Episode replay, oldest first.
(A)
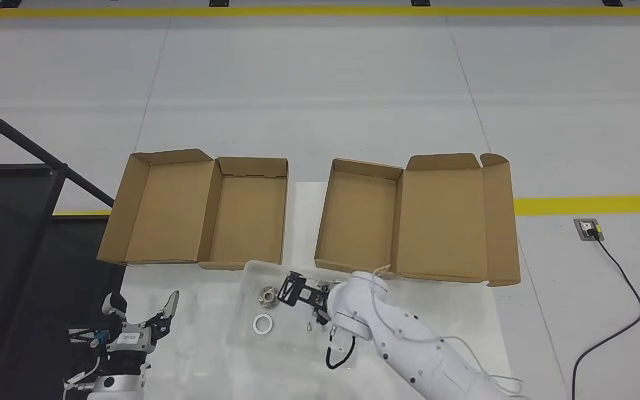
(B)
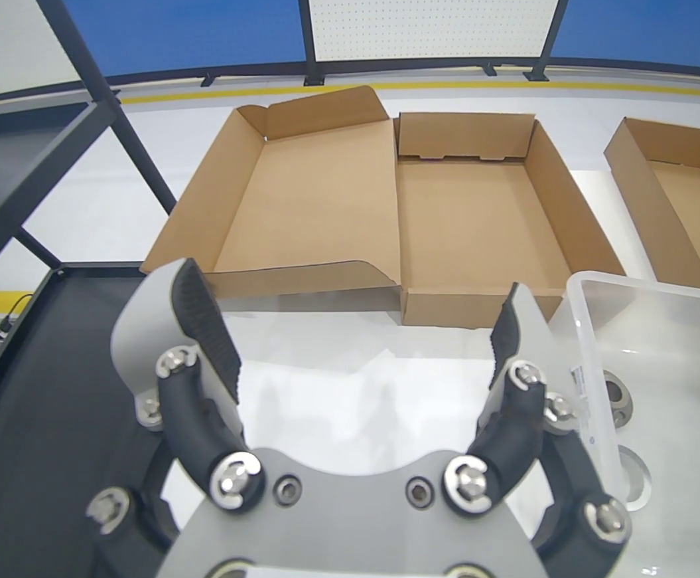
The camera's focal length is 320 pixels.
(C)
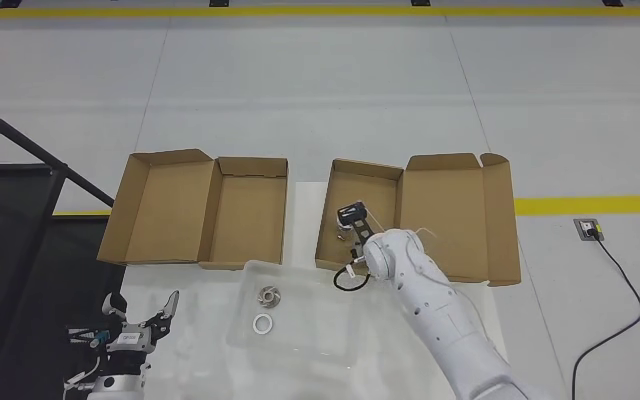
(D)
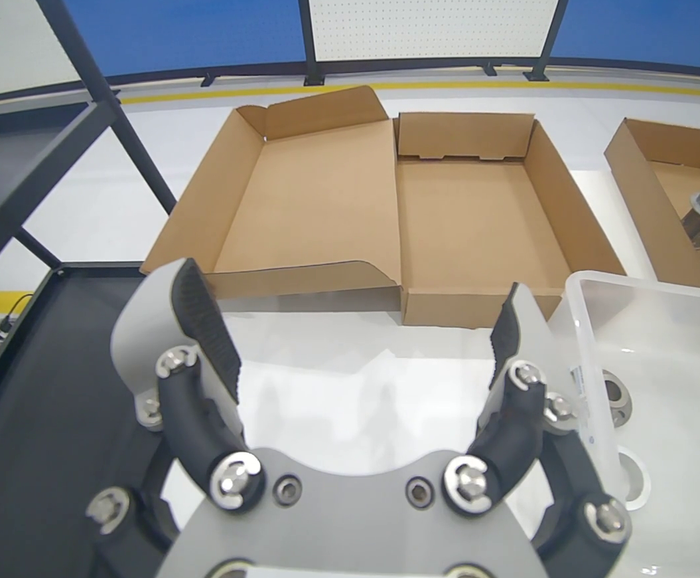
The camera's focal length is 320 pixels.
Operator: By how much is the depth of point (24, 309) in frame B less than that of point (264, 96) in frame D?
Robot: 105.8 centimeters
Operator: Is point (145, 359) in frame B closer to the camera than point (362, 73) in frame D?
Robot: yes
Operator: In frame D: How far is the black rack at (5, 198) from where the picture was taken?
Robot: approximately 27.5 centimeters
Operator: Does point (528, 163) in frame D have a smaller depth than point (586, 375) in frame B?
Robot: no
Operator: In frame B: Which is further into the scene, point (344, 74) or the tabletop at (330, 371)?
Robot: point (344, 74)
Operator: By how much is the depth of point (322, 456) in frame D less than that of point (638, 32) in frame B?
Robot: 126.7 centimeters
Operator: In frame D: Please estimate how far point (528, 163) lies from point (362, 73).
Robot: approximately 169.5 centimeters
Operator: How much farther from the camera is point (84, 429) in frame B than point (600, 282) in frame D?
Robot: 20.3 centimeters
